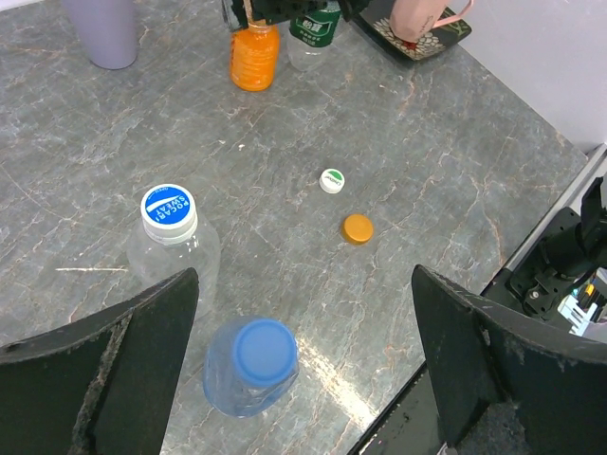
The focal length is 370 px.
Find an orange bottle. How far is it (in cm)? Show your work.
Pixel: (253, 43)
Endpoints: (232, 55), (277, 58)
Apparent size = sqrt((277 - 232)**2 + (58 - 55)**2) = 45 px
Physical size ~ 6.0 cm
Depth = focal length * physical size / apparent size = 370 * 6.0 / 45 = 49.3 cm
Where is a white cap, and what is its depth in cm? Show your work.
Pixel: (169, 217)
Endpoints: (163, 184), (174, 243)
Apparent size = sqrt((174 - 163)**2 + (243 - 184)**2) = 60 px
Physical size ~ 3.5 cm
Depth = focal length * physical size / apparent size = 370 * 3.5 / 60 = 21.6 cm
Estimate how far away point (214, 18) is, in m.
0.58
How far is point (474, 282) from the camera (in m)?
0.49
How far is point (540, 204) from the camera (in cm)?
57.7
